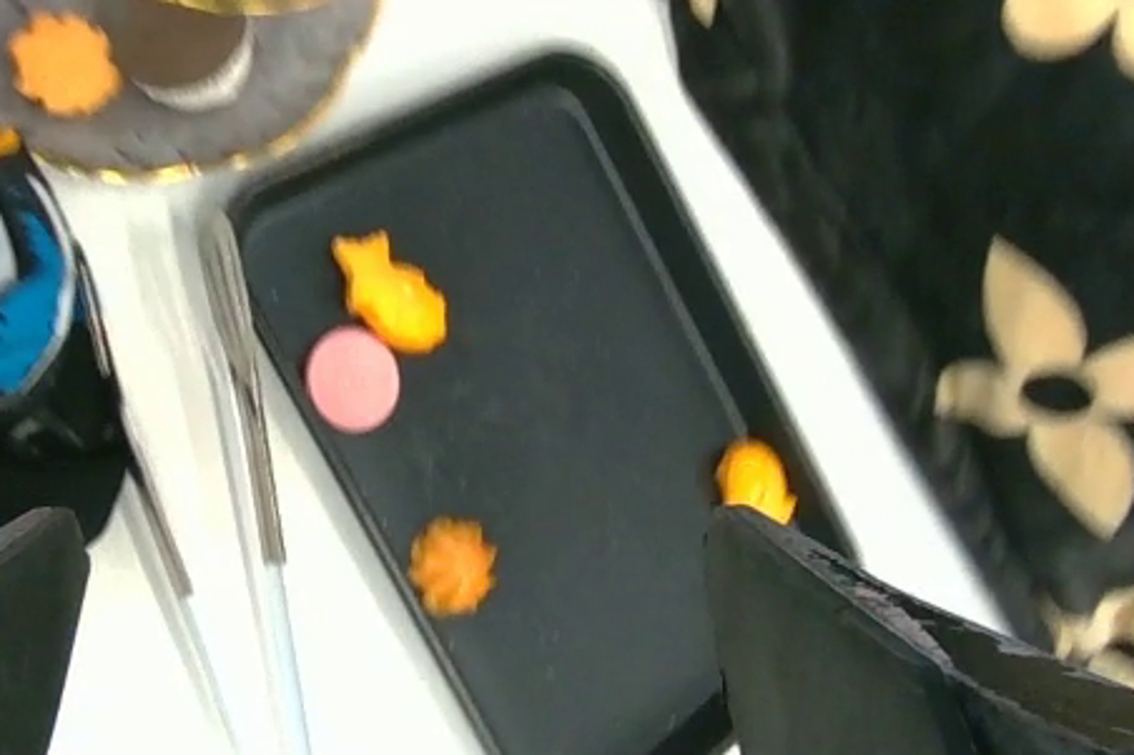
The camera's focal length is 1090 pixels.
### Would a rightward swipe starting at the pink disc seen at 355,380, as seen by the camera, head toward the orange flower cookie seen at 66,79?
no

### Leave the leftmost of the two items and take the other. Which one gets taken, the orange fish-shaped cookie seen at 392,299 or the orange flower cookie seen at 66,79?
the orange fish-shaped cookie

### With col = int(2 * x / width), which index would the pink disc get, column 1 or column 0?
column 0

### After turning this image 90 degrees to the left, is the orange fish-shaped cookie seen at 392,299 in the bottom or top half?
bottom

